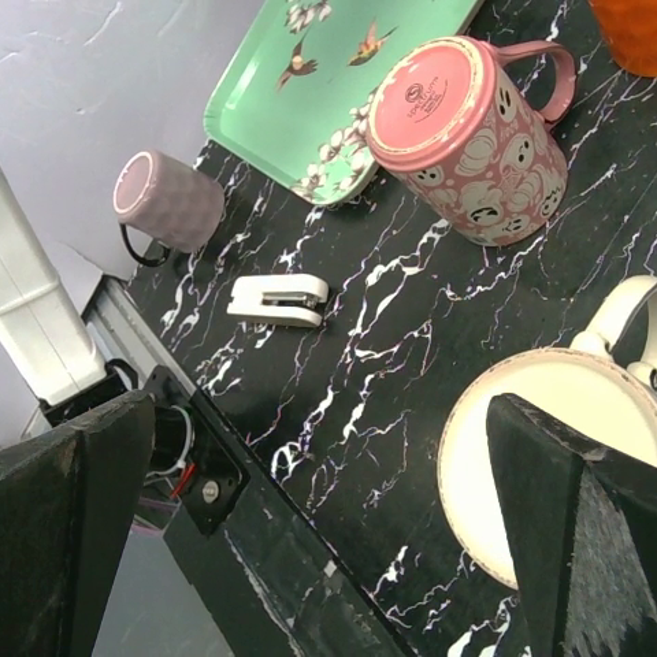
If the pink ceramic mug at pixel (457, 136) started tipping sideways toward the pale beige curved handle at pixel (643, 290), which side of the pink ceramic mug, left or right as the camera sees it, would need a brace?
right
If I put my fingers on the right side of the pale beige curved handle, from the camera's view, are they between the pale beige curved handle and the pink ceramic mug?
no
